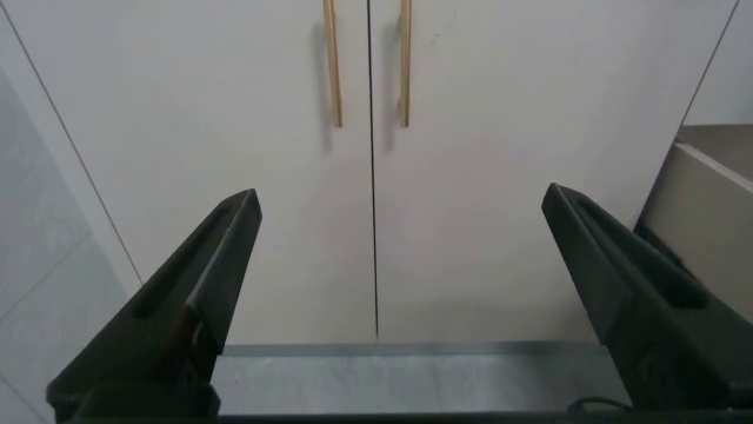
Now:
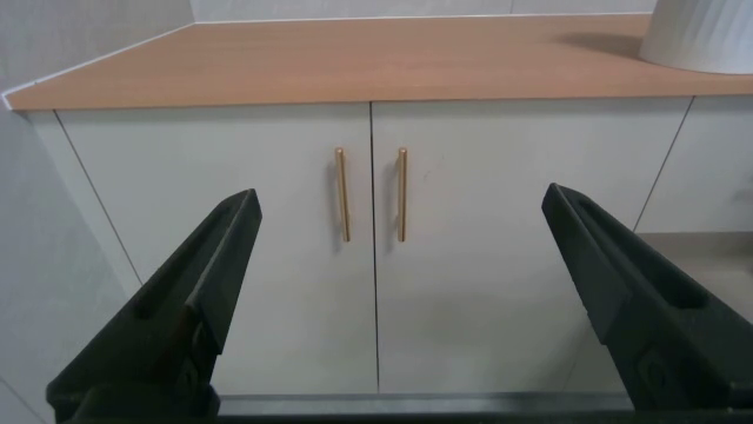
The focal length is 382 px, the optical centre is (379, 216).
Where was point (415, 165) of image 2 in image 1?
[421, 25]
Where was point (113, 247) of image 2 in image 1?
[64, 144]
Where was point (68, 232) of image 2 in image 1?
[3, 111]
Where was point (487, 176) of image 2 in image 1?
[507, 42]
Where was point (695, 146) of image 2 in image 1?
out of view
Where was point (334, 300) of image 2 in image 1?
[325, 218]
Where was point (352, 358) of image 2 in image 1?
[346, 296]
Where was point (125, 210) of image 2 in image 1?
[75, 89]
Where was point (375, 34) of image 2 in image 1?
out of view
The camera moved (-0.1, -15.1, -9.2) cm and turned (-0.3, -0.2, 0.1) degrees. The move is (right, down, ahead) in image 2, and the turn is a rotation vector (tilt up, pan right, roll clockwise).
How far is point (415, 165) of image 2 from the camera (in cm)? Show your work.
In image 1: (421, 25)
Lens distortion: small
With the camera's turn undone = (421, 25) rotated by (0.3, 0.2, -0.1) degrees = (422, 22)
Parallax in y = 22 − 165 = -143 px
Pixels from centre = 22 − 216 = -194 px
Depth = (focal length × move down − pixels from centre × move ahead) / parallax = (382 × (-15.1) − (-194) × (-9.2)) / (-143) = (-5768.2 − 1784.8) / (-143) = -7553 / (-143) = 52.8 cm
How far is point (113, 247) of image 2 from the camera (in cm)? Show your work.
In image 1: (64, 144)
Lens distortion: too large to triangulate
Estimated depth ≈ 60.1 cm
